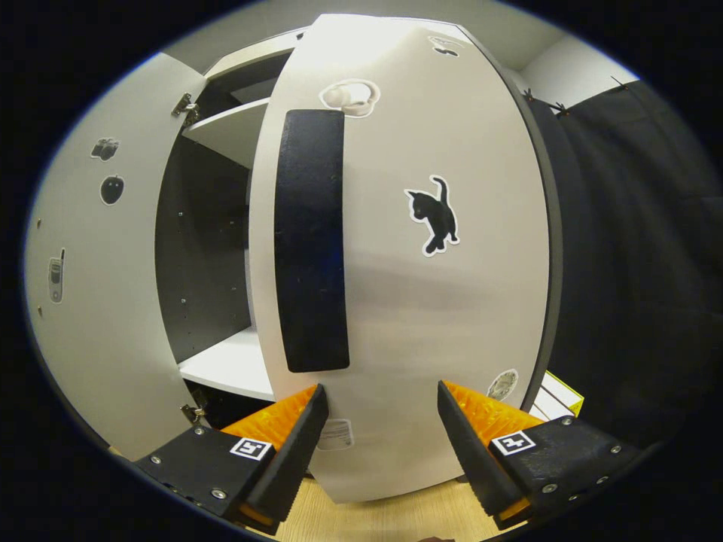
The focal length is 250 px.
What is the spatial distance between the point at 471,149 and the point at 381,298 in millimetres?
150

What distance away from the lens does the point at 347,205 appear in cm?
14.3

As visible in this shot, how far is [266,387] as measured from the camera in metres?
0.256

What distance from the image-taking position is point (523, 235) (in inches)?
6.59

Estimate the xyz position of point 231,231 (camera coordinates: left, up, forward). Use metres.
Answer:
(0.287, 0.099, 0.470)

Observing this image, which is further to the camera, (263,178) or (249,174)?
(249,174)

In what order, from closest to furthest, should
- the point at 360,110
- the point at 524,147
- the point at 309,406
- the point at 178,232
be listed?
the point at 309,406
the point at 360,110
the point at 524,147
the point at 178,232

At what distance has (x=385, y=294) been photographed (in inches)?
5.92

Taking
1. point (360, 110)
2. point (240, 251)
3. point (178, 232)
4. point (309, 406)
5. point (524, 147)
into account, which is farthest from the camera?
point (240, 251)

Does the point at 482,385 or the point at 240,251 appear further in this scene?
the point at 240,251

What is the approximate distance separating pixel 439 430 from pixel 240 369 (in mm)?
284

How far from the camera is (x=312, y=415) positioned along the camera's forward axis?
0.111 metres

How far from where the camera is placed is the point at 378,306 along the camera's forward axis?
15.0 cm

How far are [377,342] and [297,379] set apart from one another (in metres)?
0.062

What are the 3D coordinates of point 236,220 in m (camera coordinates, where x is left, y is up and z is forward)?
(0.285, 0.130, 0.488)

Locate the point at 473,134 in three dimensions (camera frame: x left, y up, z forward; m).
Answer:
(-0.090, 0.130, 0.154)

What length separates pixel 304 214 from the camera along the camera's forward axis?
131 millimetres

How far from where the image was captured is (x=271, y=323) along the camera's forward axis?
0.137 metres

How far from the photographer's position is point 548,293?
0.176 m

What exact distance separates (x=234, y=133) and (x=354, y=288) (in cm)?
42.1

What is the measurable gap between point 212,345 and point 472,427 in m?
0.457

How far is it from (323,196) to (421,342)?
0.125 metres
